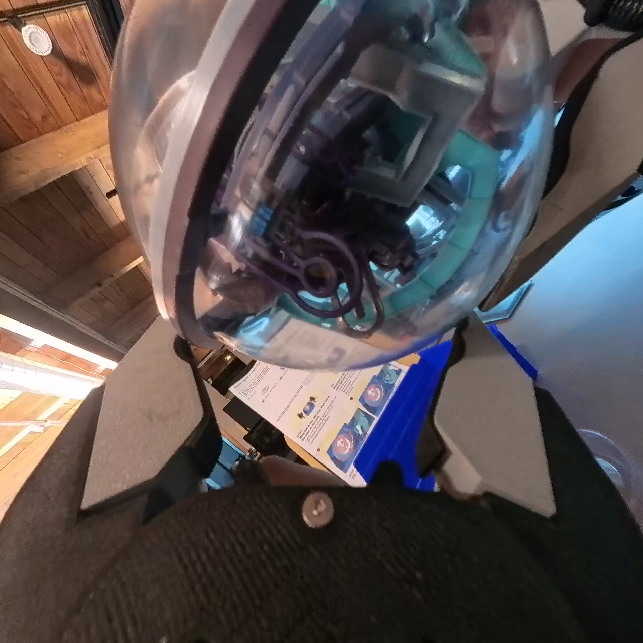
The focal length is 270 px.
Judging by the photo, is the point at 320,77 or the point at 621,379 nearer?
the point at 320,77

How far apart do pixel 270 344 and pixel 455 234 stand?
6.8 cm

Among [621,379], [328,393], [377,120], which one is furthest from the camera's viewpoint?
[328,393]

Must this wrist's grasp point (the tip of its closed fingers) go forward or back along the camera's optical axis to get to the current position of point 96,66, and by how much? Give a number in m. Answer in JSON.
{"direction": "forward", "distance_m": 1.740}

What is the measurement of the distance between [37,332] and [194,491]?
3.019m

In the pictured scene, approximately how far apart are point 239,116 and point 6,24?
2738 millimetres

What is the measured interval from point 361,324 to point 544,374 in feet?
1.519

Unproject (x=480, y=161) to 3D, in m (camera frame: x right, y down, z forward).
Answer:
(0.043, -0.043, 0.072)

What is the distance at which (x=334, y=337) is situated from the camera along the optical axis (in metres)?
0.091

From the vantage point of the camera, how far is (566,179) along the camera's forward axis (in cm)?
9.6

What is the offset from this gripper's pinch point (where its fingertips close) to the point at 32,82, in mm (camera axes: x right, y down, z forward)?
(-1817, -1490, 1547)

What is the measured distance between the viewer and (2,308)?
5.988 feet

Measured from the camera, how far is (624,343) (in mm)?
338

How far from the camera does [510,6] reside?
0.062 m

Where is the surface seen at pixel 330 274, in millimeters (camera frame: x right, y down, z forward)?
(3, -14, 78)

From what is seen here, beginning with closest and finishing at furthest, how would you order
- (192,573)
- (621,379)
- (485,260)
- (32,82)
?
(192,573)
(485,260)
(621,379)
(32,82)

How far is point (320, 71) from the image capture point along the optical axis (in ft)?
0.182

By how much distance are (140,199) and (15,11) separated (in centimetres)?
269.2

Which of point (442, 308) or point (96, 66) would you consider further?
point (96, 66)

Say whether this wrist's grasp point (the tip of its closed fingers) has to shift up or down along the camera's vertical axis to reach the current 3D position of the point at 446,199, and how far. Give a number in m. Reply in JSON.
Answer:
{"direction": "up", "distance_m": 0.019}

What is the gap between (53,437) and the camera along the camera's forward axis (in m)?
4.163

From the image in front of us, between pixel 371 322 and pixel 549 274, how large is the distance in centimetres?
69.0

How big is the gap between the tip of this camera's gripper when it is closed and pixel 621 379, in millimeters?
389

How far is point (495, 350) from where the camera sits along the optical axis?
0.093 m

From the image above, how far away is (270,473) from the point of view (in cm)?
9.6

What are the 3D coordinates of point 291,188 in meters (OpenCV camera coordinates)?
(-0.007, -0.033, 0.066)

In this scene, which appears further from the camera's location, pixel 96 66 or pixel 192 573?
pixel 96 66
